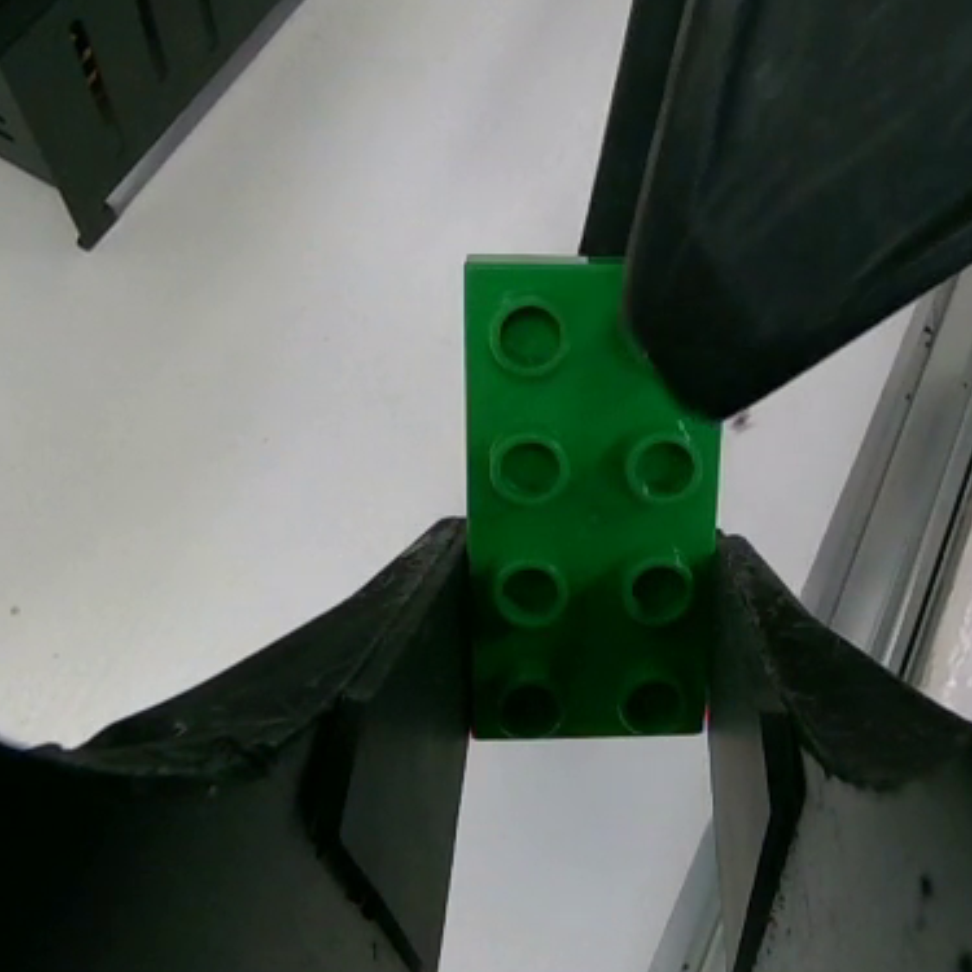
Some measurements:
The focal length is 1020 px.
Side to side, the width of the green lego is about 3.2 centimeters.
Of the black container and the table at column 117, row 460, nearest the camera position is the black container.
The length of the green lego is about 6.4 centimeters.
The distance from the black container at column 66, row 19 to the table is 16.5 centimeters.
